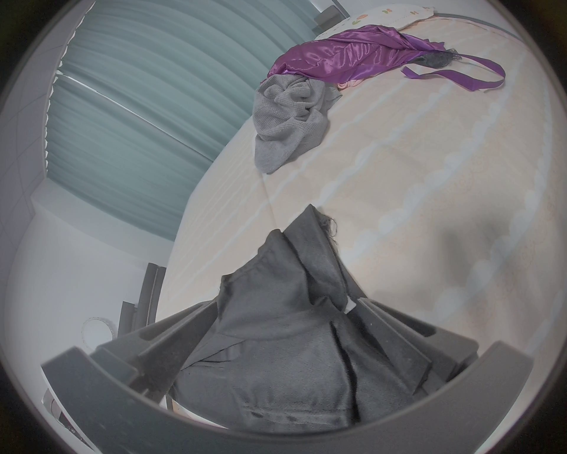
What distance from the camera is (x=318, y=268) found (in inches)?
5.61

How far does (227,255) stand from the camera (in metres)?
0.281

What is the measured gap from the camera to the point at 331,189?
0.171 metres

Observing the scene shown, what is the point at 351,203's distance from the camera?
0.147m

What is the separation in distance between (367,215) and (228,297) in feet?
0.673

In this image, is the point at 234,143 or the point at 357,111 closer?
the point at 357,111

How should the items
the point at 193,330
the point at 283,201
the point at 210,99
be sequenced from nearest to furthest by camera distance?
the point at 193,330 < the point at 283,201 < the point at 210,99

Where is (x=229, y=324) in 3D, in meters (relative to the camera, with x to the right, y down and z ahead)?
(-0.071, 0.129, 0.175)

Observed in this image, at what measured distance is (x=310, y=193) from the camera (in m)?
0.193

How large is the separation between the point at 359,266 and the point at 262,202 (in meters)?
0.193

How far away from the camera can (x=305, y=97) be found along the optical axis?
0.730 ft

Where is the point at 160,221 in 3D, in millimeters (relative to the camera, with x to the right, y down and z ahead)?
(-1762, -75, 1838)

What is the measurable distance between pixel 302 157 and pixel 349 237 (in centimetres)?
16.4

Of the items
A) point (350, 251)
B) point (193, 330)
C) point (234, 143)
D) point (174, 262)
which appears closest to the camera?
point (193, 330)

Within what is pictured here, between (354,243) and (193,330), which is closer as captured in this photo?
(193,330)

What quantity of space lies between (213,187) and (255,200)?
1.464ft

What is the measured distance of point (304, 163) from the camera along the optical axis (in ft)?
0.744

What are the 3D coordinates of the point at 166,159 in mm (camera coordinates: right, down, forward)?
(-1219, -708, 1277)

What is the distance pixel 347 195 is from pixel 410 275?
9.7 cm

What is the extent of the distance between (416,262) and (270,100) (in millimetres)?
305

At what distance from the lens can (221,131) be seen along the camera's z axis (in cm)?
122.2

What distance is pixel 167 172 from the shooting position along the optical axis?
1.381m

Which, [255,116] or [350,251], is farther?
[255,116]
